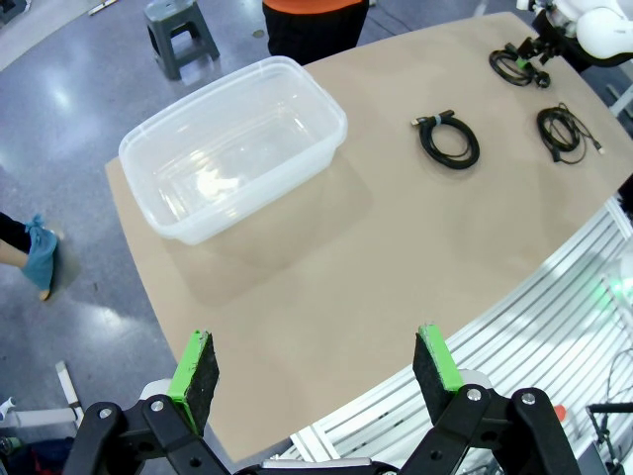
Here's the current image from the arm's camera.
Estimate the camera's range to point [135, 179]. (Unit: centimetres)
~49.6 cm
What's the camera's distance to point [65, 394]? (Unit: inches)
~49.2 in
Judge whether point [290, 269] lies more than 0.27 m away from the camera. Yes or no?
yes
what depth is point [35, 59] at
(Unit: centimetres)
~200.4 cm
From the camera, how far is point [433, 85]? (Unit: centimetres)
~69.3 cm
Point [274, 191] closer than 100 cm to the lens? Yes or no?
yes
